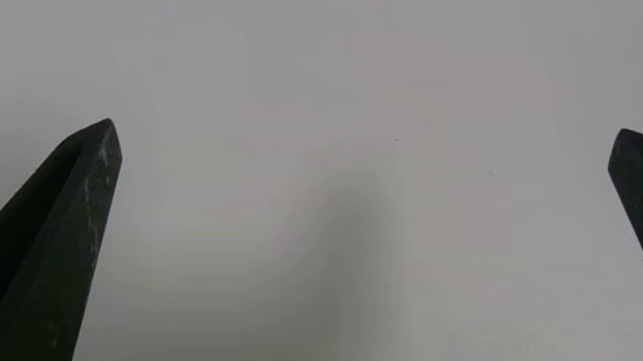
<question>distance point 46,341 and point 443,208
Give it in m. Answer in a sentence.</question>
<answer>I get 0.155m.</answer>
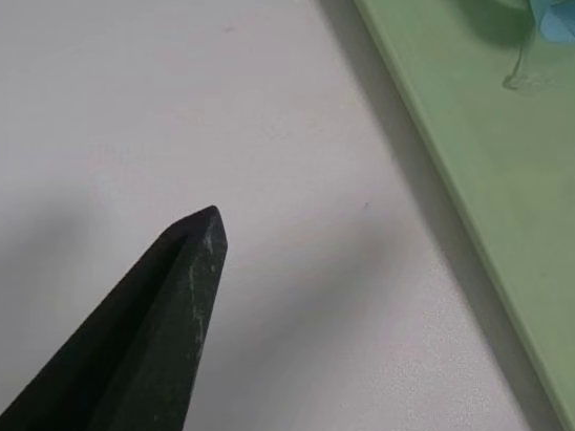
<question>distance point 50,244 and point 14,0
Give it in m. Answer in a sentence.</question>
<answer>I get 0.064m.</answer>
